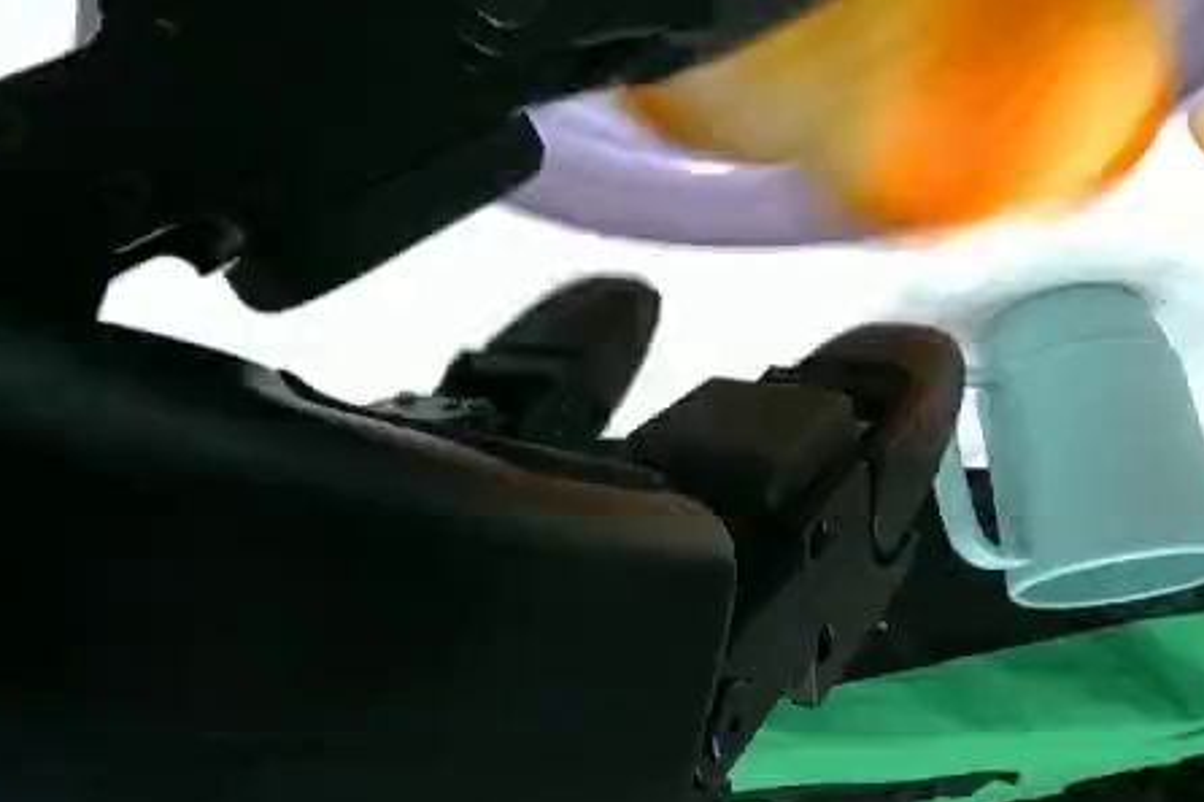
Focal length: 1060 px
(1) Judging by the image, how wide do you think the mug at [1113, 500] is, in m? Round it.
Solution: About 0.09 m.
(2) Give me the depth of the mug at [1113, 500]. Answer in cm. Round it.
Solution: About 32 cm.
